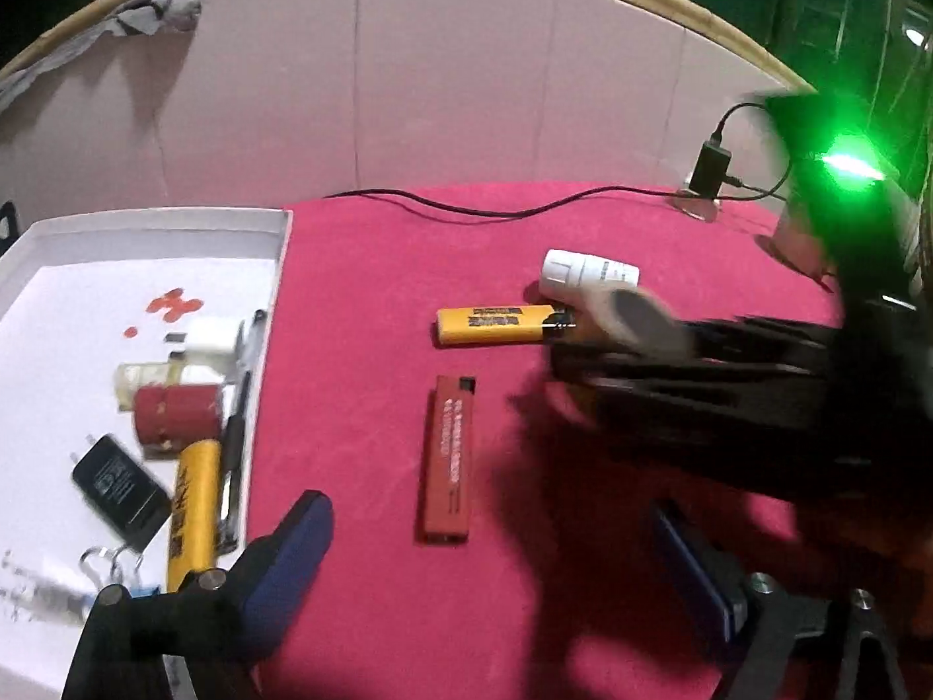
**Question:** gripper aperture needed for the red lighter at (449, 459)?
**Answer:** Close to 1.7 centimeters.

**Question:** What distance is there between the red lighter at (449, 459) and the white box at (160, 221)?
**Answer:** Just about 27.9 centimeters.

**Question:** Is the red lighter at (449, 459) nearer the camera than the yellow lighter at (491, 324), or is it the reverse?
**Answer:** the red lighter

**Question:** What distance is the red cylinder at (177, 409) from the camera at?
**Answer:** I'd say 13.5 centimeters.

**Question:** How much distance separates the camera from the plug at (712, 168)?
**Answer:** The camera is 37.5 centimeters from the plug at (712, 168).

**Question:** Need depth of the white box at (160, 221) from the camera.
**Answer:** 21.2 centimeters or so.

